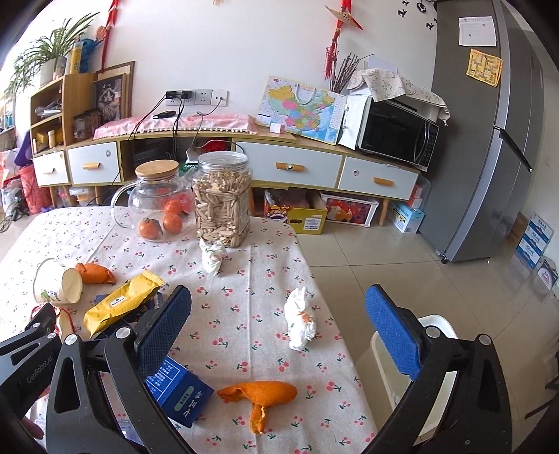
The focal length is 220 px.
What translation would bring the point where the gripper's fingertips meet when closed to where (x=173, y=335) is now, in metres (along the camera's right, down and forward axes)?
(-0.050, 0.013, -0.048)

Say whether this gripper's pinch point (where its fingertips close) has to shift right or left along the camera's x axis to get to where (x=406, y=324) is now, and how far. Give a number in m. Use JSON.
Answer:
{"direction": "right", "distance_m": 0.051}

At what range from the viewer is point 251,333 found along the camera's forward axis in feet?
0.797

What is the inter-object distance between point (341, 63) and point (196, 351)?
1.262 metres

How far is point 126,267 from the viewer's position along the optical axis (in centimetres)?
28.5

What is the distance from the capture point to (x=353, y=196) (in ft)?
3.558

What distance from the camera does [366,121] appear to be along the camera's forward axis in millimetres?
775

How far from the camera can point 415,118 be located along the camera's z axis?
2.534 feet

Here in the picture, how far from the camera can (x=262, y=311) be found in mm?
274

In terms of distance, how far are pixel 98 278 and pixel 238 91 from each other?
1.038 metres

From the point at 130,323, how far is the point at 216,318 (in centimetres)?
11.4

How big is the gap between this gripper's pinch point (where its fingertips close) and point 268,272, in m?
0.211

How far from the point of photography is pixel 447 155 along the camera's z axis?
904mm

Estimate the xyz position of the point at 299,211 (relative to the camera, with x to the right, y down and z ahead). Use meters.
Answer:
(0.089, -0.073, 0.949)

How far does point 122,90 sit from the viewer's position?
752mm

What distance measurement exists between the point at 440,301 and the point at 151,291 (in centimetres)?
103.9

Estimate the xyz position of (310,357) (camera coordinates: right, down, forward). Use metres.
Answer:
(0.038, 0.159, 0.228)

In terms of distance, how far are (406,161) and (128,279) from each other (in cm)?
115.2

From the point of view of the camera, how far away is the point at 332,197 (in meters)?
1.063

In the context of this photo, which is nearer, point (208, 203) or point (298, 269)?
point (208, 203)

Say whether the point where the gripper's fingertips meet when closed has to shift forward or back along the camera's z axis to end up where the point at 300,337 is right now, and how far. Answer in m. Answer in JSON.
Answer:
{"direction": "forward", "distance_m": 0.098}

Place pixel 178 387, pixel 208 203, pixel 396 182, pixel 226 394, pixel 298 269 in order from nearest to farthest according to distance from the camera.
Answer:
pixel 178 387 < pixel 226 394 < pixel 208 203 < pixel 298 269 < pixel 396 182

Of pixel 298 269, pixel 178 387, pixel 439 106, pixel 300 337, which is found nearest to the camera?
pixel 178 387

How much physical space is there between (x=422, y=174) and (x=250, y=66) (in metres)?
1.157

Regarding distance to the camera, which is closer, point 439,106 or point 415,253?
point 439,106

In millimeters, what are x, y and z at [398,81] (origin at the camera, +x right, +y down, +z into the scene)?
(495, -609, 642)

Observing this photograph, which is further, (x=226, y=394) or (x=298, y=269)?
(x=298, y=269)
